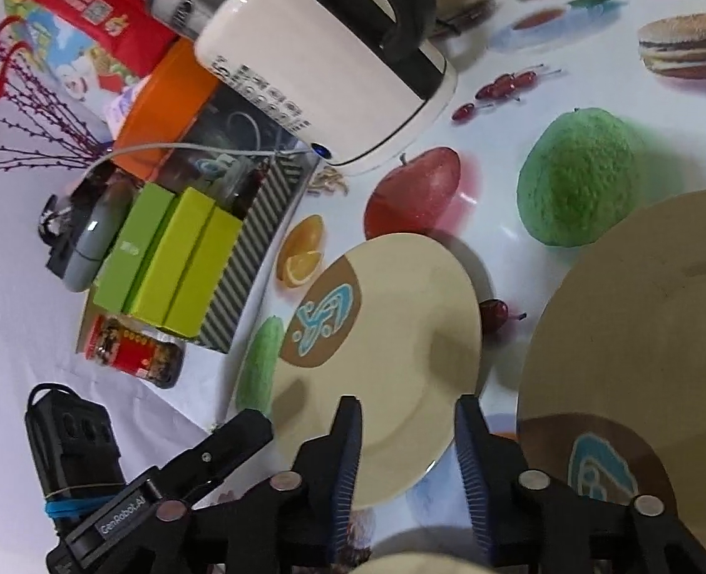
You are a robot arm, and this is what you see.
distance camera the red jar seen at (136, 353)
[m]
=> 0.441
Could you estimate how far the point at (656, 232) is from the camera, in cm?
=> 10.6
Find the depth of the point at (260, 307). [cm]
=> 35.0
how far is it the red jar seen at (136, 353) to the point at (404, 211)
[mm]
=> 395
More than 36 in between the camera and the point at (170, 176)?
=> No.
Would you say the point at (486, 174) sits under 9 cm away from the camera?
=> No.
